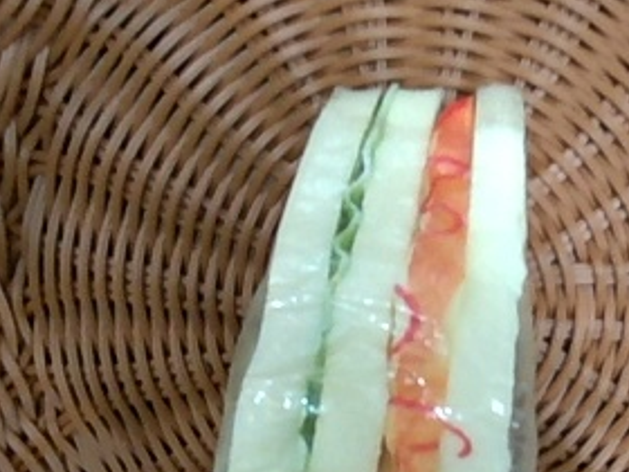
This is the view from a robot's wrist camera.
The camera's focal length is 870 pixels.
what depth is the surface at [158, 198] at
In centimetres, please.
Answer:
23.1 centimetres.
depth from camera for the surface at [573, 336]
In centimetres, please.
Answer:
21.8 centimetres.
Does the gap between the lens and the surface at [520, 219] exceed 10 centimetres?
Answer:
Yes.
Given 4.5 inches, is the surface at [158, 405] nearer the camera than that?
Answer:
No.
